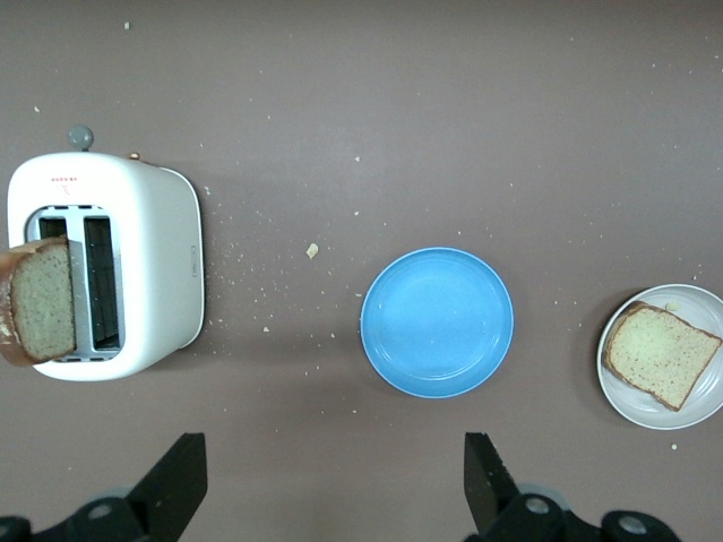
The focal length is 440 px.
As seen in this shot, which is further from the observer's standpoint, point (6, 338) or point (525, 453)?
point (525, 453)

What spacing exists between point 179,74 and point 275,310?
0.324 meters

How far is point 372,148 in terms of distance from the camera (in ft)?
1.861

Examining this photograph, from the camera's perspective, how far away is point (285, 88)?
21.98 inches

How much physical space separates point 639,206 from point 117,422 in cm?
76.5

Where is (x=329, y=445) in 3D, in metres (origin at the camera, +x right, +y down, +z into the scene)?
(-0.044, 0.241, 0.601)

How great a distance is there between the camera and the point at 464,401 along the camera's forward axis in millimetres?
599

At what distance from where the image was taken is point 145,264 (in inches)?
16.62

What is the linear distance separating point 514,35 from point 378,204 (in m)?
0.275

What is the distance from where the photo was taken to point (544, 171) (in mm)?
574

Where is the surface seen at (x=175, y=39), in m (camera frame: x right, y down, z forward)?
(-0.233, -0.291, 0.551)

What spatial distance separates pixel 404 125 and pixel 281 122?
6.22 inches

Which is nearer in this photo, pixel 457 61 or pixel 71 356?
pixel 71 356

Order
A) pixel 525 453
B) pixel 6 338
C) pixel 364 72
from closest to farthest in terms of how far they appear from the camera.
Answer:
1. pixel 6 338
2. pixel 364 72
3. pixel 525 453

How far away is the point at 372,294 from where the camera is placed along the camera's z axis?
22.42 inches

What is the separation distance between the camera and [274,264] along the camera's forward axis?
22.75 inches

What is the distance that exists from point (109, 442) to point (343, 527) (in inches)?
13.60

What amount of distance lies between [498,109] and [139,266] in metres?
0.463

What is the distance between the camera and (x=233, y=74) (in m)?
0.556

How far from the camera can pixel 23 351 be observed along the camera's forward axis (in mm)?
359

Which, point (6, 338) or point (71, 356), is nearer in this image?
point (6, 338)

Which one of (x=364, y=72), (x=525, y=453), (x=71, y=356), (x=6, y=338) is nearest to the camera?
(x=6, y=338)

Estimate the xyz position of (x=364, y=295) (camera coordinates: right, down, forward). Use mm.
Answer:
(4, 33, 584)
